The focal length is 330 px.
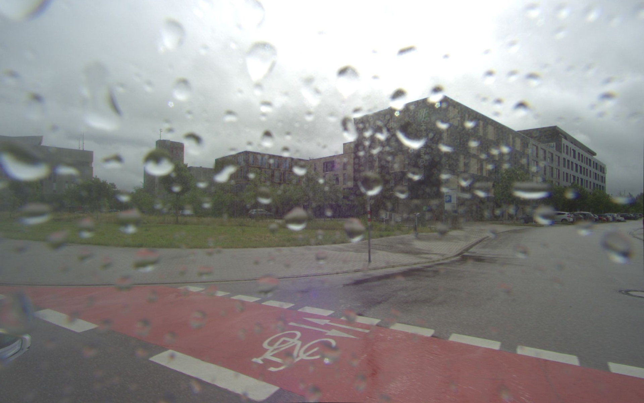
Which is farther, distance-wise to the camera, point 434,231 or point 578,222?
point 578,222

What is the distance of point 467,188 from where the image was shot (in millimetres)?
48287

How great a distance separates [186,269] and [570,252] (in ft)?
42.5

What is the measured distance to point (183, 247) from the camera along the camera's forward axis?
11.9 metres

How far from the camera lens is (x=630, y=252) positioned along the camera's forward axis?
1293 cm

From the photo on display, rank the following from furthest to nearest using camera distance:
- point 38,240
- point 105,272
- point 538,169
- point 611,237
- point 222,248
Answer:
point 538,169 → point 611,237 → point 38,240 → point 222,248 → point 105,272

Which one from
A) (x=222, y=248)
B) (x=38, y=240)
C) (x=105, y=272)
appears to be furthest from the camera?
(x=38, y=240)

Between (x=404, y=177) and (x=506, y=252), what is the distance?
3604cm

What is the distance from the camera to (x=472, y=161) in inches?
1943

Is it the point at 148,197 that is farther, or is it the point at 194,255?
the point at 148,197

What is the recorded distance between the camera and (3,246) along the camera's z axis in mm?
11668

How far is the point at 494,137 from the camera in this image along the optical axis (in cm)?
5566

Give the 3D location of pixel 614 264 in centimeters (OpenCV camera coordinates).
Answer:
(867, 162, 977)

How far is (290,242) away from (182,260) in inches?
220

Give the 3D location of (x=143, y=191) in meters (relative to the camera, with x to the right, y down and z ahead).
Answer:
(-42.60, -3.72, 78.24)

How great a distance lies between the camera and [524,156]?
212ft

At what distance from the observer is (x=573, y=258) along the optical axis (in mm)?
10539

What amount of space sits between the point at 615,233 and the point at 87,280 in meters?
29.5

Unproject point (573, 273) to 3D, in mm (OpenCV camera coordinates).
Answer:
(5953, 1497, 7814)

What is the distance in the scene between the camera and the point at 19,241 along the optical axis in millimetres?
13290

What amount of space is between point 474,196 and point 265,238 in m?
43.0

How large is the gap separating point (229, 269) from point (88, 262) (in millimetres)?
4102

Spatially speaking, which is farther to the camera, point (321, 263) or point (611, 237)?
point (611, 237)
